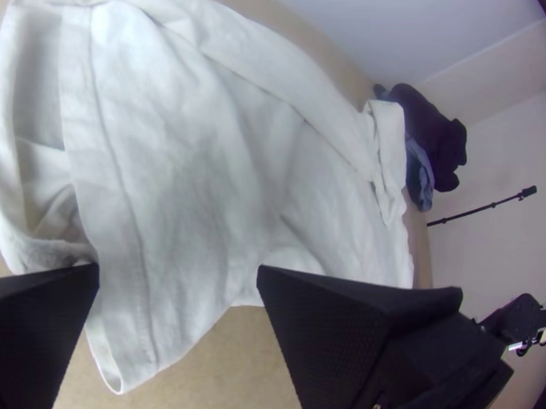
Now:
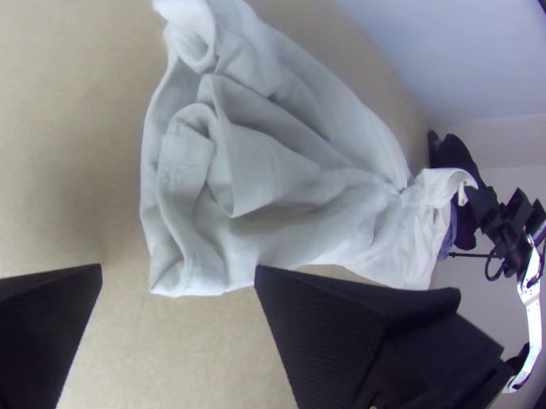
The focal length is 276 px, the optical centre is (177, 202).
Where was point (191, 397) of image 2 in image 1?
hidden
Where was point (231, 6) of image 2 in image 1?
out of view
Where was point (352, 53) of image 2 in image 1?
out of view
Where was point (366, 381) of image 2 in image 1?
on the gripper
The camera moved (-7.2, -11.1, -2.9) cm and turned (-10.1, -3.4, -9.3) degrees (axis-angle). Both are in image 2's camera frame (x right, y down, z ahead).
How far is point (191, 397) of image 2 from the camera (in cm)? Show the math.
In image 1: hidden, so can't triangulate
Estimated depth ≈ 14.5 cm
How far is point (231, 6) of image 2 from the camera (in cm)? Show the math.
In image 1: out of view, so can't triangulate
Estimated depth ≈ 12.8 cm
